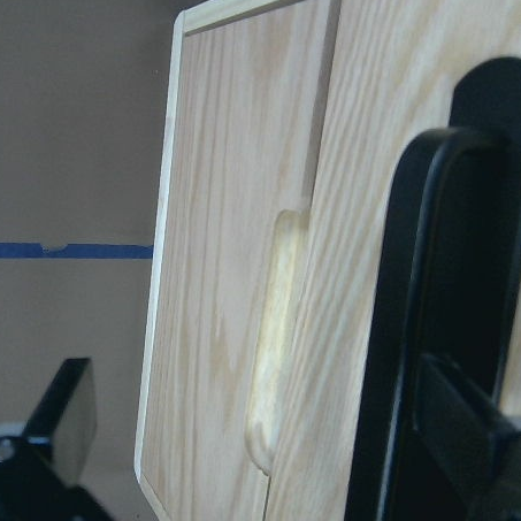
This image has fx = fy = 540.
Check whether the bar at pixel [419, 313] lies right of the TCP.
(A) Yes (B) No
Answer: (A) Yes
